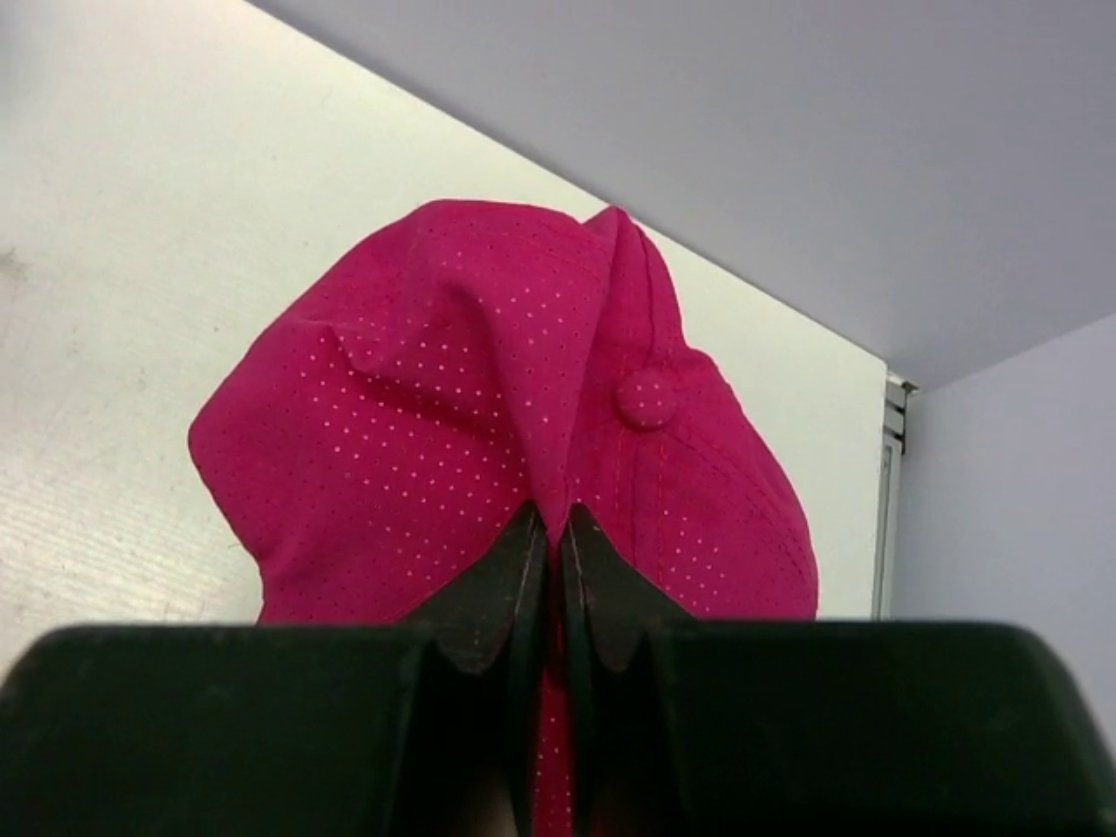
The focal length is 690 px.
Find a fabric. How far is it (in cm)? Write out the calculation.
Pixel: (490, 358)
Opposite edges: (201, 414), (739, 408)
Size in pixels = √((739 − 201)² + (414 − 408)²) = 538 px
Actual size ≈ 12.1 cm
Depth = focal length × actual size ÷ size in pixels = 690 × 12.1 ÷ 538 = 15.5 cm
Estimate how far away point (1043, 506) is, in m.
0.51
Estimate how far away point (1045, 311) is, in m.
0.53
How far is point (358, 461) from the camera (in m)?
0.15
